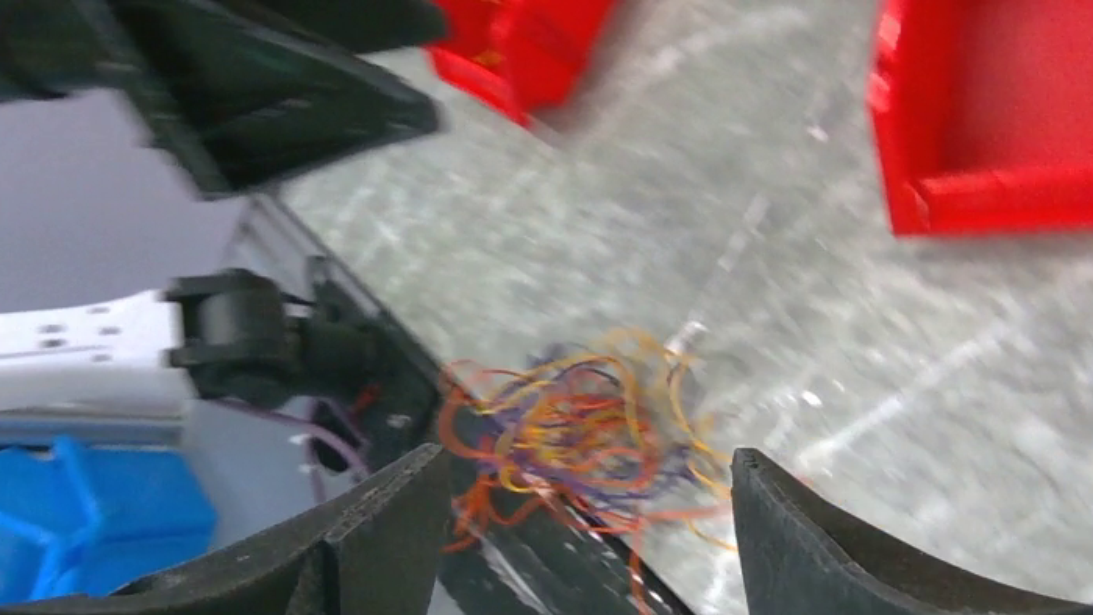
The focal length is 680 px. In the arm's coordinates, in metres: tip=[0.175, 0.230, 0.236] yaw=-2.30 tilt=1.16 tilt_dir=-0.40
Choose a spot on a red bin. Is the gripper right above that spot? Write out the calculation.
Red bin: pixel (511, 55)
Where the gripper would land: (881, 476)
Error right in the picture: about -0.184 m
Error up in the picture: about 0.261 m
Picture right, in the arm's axes = (cos(yaw), sin(yaw)) = (cos(-2.30), sin(-2.30)) = (-0.666, -0.746)
Picture up, in the arm's axes = (-sin(yaw), cos(yaw)) = (0.746, -0.666)
Move = error right * picture right + error up * picture up = -0.184 * (-0.666, -0.746) + 0.261 * (0.746, -0.666) = (0.317, -0.037) m
Goal = tip + move = (0.175, 0.230) + (0.317, -0.037) = (0.492, 0.193) m
Distance to move = sqrt(0.317^2 + (-0.037)^2) = 0.319 m
Lined up (within 0.02 m)? 0.319 >= 0.02, so no
